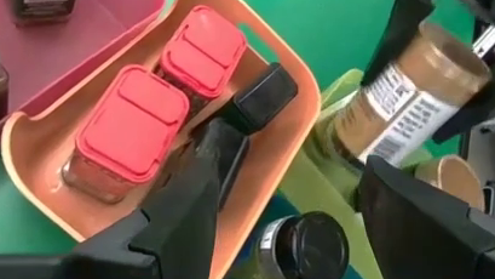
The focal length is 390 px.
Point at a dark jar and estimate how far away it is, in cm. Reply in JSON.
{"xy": [300, 250], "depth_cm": 22.4}
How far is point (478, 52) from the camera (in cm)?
68.5
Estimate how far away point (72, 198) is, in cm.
27.0
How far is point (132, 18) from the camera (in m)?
0.325
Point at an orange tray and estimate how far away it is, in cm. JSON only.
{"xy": [36, 142], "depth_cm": 24.7}
